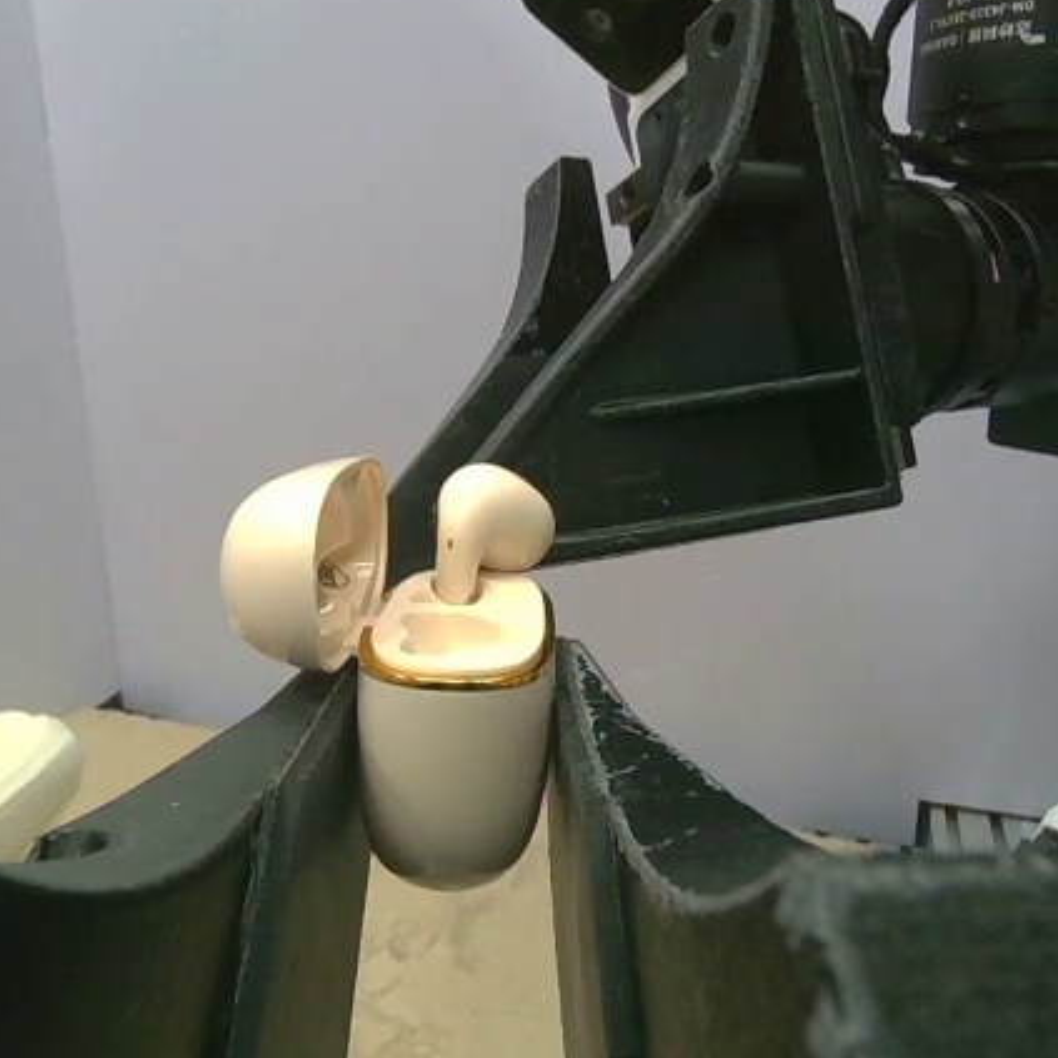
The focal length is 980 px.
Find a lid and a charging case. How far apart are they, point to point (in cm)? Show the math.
Lid: at (308, 539), depth ≈ 10.3 cm
Charging case: at (453, 679), depth ≈ 10.3 cm
Gap in the image plane ≈ 2.1 cm
Depth gap = 10.3 - 10.3 = 0.0 cm
Distance = sqrt(gap in the image plane^2 + depth gap^2) = sqrt(2.1^2 + 0.0^2) = 2.1 cm
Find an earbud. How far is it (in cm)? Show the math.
Location: (496, 521)
Edge pixels: (438, 532), (550, 538)
Size in pixels = sqrt((550 - 438)^2 + (538 - 532)^2) = 112 px
True size ≈ 1.6 cm
Distance = focal length * true size / size in pixels = 980 * 1.6 / 112 = 14.0 cm
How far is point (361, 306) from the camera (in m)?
0.77
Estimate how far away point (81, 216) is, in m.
0.84
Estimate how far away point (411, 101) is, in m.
0.71
